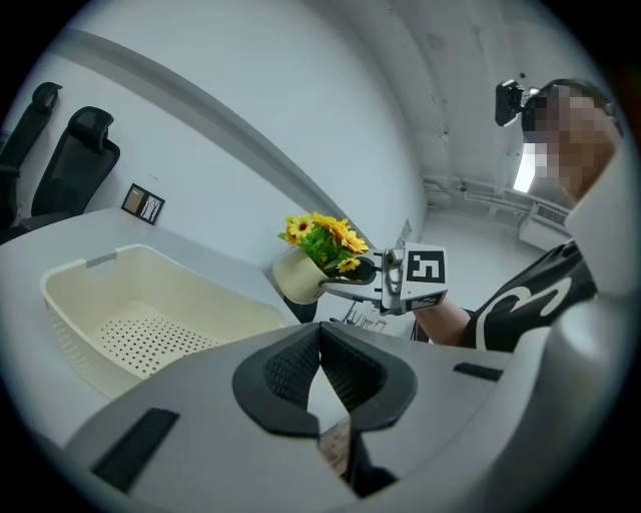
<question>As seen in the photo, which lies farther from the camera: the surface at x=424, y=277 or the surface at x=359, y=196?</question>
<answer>surface at x=359, y=196</answer>
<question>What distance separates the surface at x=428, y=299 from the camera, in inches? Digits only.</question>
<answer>6.7</answer>
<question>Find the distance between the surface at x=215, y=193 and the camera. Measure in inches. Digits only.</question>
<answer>27.6</answer>
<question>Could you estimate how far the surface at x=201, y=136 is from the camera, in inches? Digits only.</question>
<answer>21.5</answer>
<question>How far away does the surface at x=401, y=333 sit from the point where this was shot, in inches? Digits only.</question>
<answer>73.2</answer>
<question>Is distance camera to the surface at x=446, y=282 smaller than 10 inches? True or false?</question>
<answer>True.</answer>
